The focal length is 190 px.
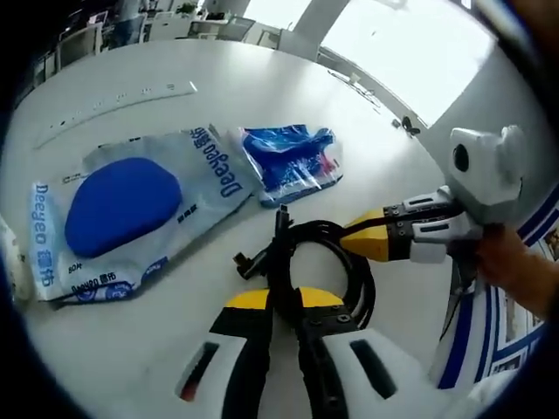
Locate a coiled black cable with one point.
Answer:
[336,262]

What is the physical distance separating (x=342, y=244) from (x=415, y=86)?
2175 mm

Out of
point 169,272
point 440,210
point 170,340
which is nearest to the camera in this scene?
point 170,340

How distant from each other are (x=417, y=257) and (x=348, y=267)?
0.227 feet

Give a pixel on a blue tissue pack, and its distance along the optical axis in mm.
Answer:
(293,157), 189 mm

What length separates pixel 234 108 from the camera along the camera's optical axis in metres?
0.23

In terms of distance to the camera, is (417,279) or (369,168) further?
(369,168)

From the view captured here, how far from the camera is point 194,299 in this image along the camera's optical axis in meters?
0.10

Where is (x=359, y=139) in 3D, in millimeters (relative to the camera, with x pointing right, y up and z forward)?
(168, 155, 369)

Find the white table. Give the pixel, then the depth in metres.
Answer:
(218, 78), 0.271 metres

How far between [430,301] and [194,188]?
356mm

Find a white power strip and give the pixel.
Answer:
(113, 100)

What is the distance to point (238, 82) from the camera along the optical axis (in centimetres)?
28.9

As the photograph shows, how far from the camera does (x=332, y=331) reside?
0.204ft

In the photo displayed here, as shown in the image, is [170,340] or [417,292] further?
[417,292]

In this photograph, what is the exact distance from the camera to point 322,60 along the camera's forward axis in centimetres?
158.3

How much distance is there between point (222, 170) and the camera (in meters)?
0.14

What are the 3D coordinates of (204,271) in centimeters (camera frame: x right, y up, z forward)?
(-5.5, -4.3, 11.3)

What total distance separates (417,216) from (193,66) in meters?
0.47

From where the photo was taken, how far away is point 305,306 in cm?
8.3

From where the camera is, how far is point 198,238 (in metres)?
0.12
